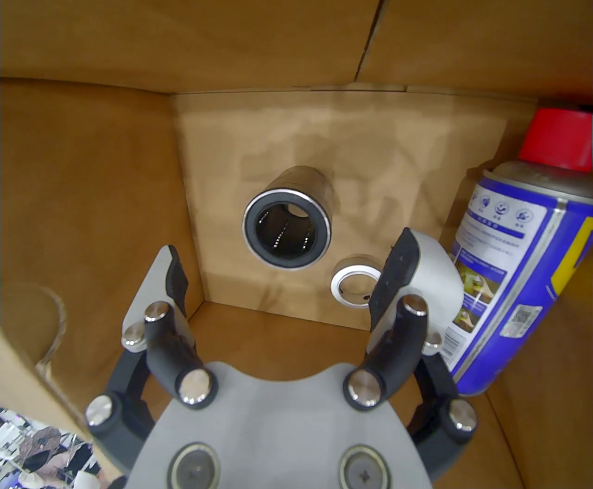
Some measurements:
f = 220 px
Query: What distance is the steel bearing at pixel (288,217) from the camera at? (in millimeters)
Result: 179 millimeters
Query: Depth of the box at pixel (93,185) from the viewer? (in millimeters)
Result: 131 millimeters
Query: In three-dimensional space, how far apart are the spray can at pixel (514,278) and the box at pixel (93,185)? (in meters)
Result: 0.247 meters
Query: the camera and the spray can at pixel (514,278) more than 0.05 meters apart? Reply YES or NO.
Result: YES
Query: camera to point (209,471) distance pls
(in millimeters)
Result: 45 millimeters
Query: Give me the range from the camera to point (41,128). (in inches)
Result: 3.9 inches
